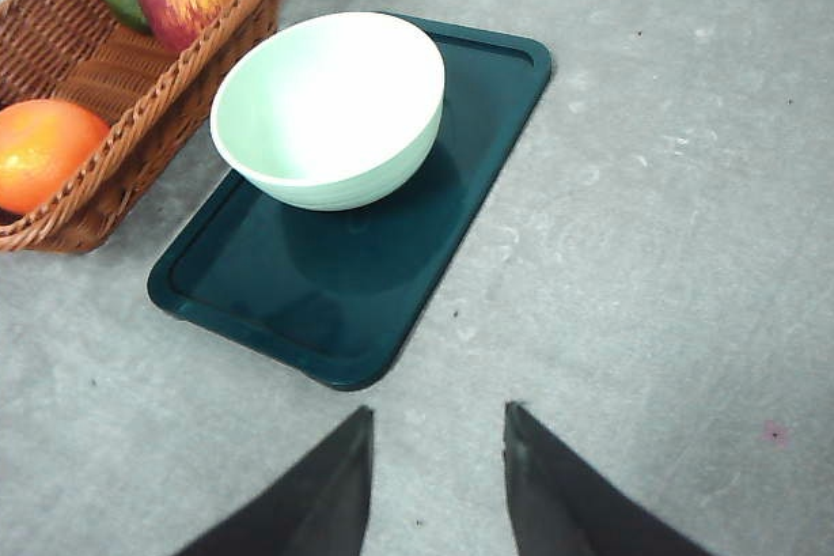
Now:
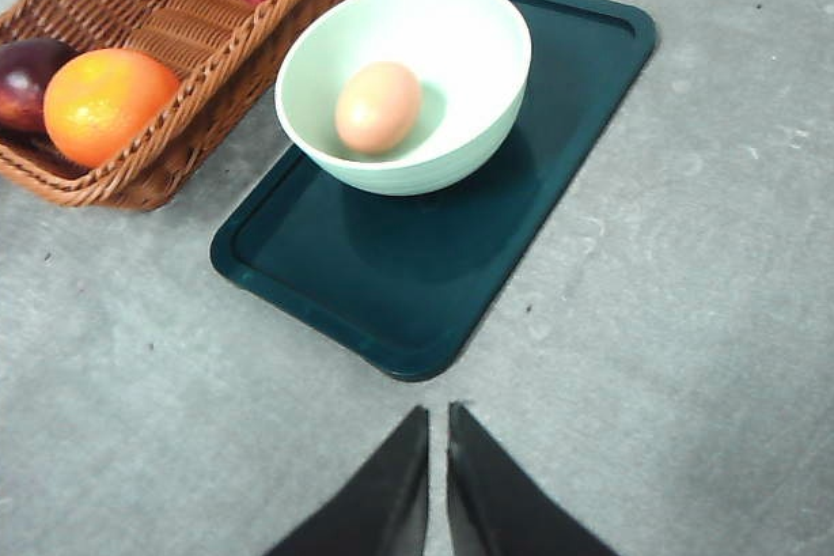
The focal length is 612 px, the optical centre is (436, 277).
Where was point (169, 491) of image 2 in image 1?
[119, 520]
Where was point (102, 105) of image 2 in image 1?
[32, 153]
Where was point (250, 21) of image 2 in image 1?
[175, 66]
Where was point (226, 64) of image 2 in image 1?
[153, 108]
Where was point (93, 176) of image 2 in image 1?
[26, 220]
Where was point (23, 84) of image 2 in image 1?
out of view
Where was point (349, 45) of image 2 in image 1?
[272, 84]
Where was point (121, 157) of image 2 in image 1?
[54, 200]
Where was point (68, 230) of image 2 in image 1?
[2, 278]
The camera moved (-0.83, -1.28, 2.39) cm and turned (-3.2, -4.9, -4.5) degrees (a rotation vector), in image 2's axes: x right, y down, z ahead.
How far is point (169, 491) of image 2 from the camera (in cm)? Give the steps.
In image 1: (119, 520)
Lens distortion: small
Without the rotation = (119, 520) rotated by (3.2, 4.9, 4.5) degrees = (172, 451)
Shift in y = 451 - 491 = -40 px
Pixels from centre = 451 - 277 = 174 px
Depth = (focal length * move down - pixels from centre * move ahead) / shift = (612 * (-1.28) - 174 * 2.39) / (-40) = (-783.36 - 415.86) / (-40) = -1199.22 / (-40) = 30.0 cm
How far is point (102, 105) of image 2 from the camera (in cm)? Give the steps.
In image 1: (32, 153)
Lens distortion: small
Without the rotation = (32, 153) rotated by (3.2, 4.9, 4.5) degrees = (110, 96)
Shift in y = 96 - 105 = -9 px, too small to triangulate
Estimated depth ≈ 34.0 cm
